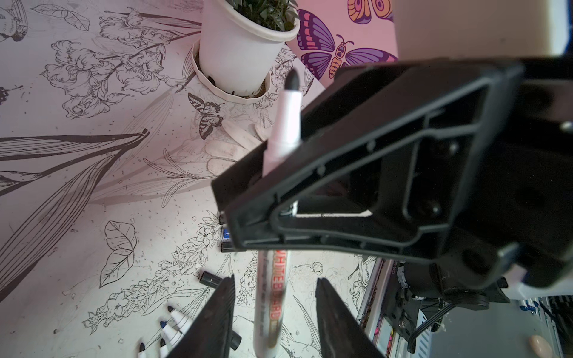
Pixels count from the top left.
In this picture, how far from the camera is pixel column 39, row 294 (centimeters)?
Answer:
18.9 centimeters
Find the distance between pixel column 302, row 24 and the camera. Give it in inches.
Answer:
22.5 inches
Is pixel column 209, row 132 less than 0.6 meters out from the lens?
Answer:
yep
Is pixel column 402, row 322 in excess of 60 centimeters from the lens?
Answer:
nope
